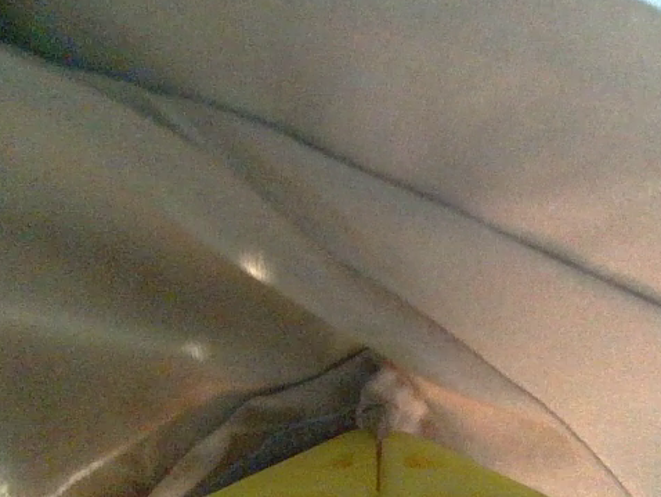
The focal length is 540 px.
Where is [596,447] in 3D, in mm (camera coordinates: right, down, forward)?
(54, 40, 103)

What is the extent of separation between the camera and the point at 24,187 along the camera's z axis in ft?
0.267

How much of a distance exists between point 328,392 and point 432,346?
0.78 inches

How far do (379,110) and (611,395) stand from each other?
7.0cm

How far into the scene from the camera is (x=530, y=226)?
91 millimetres

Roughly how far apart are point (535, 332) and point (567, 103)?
1.59 inches

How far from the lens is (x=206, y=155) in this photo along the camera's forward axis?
85mm

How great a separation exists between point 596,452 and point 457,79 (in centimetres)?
7.8

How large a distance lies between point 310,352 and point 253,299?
0.045ft

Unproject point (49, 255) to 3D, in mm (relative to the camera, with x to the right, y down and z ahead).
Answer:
(-42, 1, 85)

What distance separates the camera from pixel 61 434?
93 millimetres

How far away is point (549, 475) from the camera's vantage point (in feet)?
0.345

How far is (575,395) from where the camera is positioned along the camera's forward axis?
0.099 meters

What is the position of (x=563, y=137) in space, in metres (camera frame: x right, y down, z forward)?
(0.039, -0.018, 0.087)

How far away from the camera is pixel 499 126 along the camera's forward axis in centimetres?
8.7

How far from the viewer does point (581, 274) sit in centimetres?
9.3

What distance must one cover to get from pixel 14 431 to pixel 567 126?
4.09 inches

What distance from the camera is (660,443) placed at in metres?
0.103
